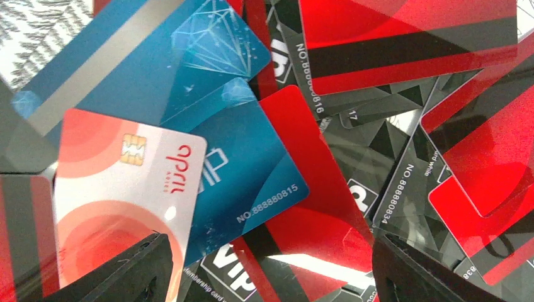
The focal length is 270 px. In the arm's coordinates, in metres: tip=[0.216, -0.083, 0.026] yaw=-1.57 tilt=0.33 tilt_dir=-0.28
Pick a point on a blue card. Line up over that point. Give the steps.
Blue card: pixel (252, 176)
Going straight down, the gripper lands at: (269, 230)
Error right in the picture: about -0.007 m
Error up in the picture: about 0.022 m
Picture right, in the arm's axes = (cos(yaw), sin(yaw)) = (cos(-1.57), sin(-1.57)) = (0.001, -1.000)
Picture up, in the arm's axes = (-sin(yaw), cos(yaw)) = (1.000, 0.001)
Move = error right * picture right + error up * picture up = -0.007 * (0.001, -1.000) + 0.022 * (1.000, 0.001) = (0.022, 0.007) m
New position = tip + move = (0.216, -0.083) + (0.022, 0.007) = (0.238, -0.076) m
Distance to move = sqrt(0.022^2 + 0.007^2) = 0.023 m
Lined up before moving (within 0.02 m)? 0.023 >= 0.02, so no
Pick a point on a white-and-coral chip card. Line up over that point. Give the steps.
White-and-coral chip card: pixel (119, 182)
Going straight down, the gripper lands at: (269, 230)
Error right in the picture: about -0.058 m
Error up in the picture: about 0.021 m
Picture right, in the arm's axes = (cos(yaw), sin(yaw)) = (cos(-1.57), sin(-1.57)) = (0.001, -1.000)
Picture up, in the arm's axes = (-sin(yaw), cos(yaw)) = (1.000, 0.001)
Move = error right * picture right + error up * picture up = -0.058 * (0.001, -1.000) + 0.021 * (1.000, 0.001) = (0.021, 0.058) m
New position = tip + move = (0.216, -0.083) + (0.021, 0.058) = (0.237, -0.025) m
Distance to move = sqrt(0.021^2 + 0.058^2) = 0.062 m
Lined up before moving (within 0.02 m)? 0.062 >= 0.02, so no
